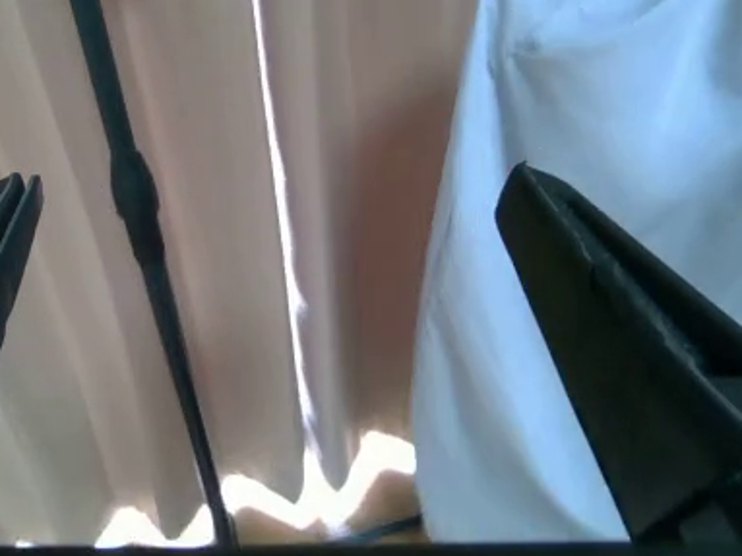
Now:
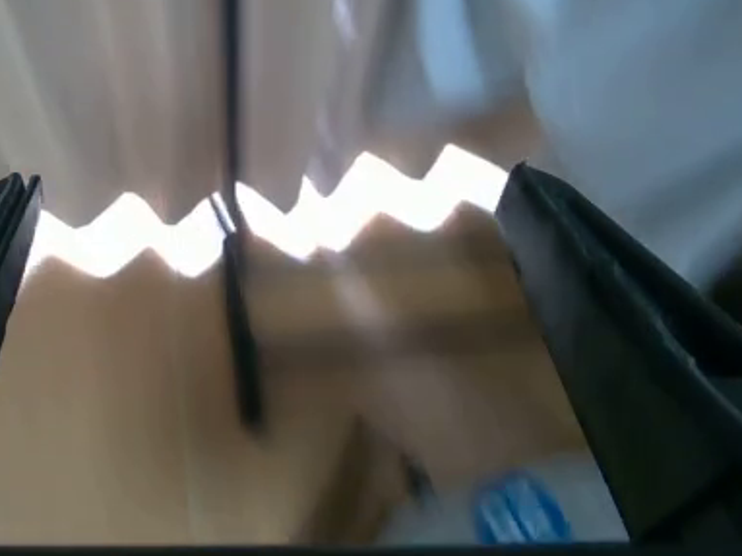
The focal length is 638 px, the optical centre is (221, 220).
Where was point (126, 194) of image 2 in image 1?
[123, 509]
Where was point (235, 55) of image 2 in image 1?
[188, 374]
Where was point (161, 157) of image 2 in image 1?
[146, 468]
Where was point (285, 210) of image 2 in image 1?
[292, 498]
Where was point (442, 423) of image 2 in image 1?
out of view
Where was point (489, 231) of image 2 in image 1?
hidden
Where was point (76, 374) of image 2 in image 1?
out of view
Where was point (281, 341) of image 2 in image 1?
out of view
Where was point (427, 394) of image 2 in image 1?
out of view
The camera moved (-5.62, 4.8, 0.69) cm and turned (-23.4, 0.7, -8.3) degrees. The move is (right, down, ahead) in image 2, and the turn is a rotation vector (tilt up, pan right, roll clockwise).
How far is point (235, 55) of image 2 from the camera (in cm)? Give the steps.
Same point in image 1: (188, 374)
Lens distortion: small
Corrected for the turn = (188, 374) rotated by (23.4, -0.7, 8.3) degrees = (178, 103)
Parallax in x = 178 - 235 = -57 px
Pixels from centre = 178 - 221 = -43 px
Depth = (focal length * move right - pixels from centre * move ahead) / parallax = (638 * (-5.62) - (-43) * 0.69) / (-57) = (-3585.56 - (-29.67)) / (-57) = -3555.89 / (-57) = 62.4 cm
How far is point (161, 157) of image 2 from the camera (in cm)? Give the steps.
Same point in image 1: (146, 468)
Lens distortion: small
Corrected for the turn = (146, 468) rotated by (23.4, -0.7, 8.3) degrees = (129, 184)
Parallax in x = 129 - 161 = -32 px
Pixels from centre = 129 - 221 = -92 px
Depth = (focal length * move right - pixels from centre * move ahead) / parallax = (638 * (-5.62) - (-92) * 0.69) / (-32) = (-3585.56 - (-63.48)) / (-32) = -3522.08 / (-32) = 110.1 cm
